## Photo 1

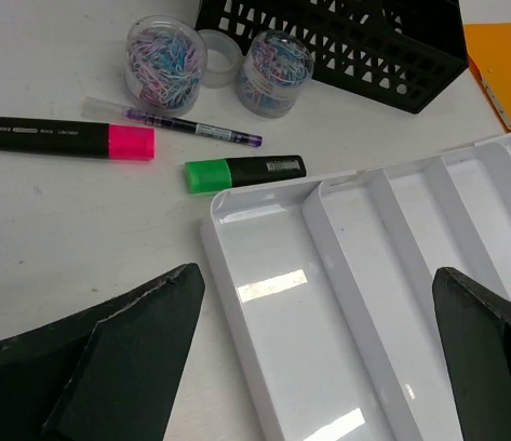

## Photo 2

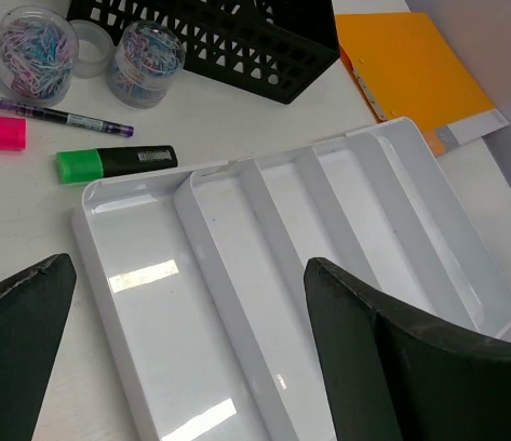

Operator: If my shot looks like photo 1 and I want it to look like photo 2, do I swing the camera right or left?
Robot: right
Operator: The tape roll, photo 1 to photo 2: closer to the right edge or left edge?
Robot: left edge
